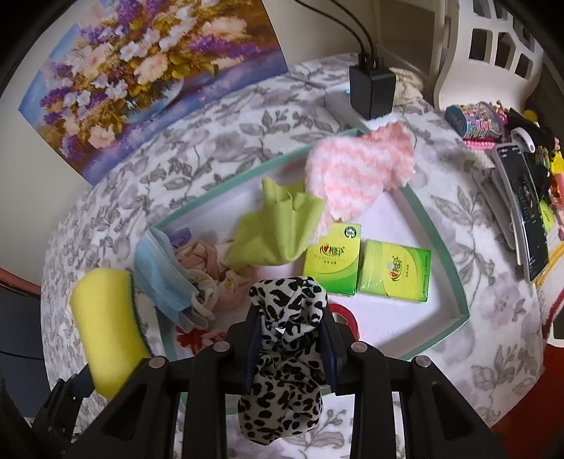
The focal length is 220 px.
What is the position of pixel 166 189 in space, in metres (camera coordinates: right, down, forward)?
(-0.194, -0.097, 0.304)

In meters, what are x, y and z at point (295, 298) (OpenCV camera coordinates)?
(0.005, 0.024, 0.105)

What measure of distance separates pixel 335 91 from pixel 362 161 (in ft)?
0.57

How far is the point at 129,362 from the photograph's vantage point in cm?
10.0

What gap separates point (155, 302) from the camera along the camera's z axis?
0.18m

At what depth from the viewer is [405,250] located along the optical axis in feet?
0.56

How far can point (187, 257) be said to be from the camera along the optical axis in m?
0.20

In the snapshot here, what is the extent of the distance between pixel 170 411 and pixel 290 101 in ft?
1.29

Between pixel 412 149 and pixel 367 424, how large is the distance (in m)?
0.23

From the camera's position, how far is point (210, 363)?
66 mm

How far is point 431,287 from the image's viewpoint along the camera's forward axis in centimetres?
17.5

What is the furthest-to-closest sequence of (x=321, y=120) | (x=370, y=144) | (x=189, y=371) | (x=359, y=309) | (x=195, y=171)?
(x=195, y=171) > (x=321, y=120) > (x=359, y=309) > (x=370, y=144) > (x=189, y=371)

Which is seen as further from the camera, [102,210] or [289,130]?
[102,210]

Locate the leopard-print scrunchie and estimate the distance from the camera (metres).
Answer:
(286, 356), 0.098 metres

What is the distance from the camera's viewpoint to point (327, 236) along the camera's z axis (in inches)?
7.44

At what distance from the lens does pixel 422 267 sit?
161mm

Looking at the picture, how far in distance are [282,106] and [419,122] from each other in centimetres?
21.8

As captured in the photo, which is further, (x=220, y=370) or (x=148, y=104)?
(x=148, y=104)
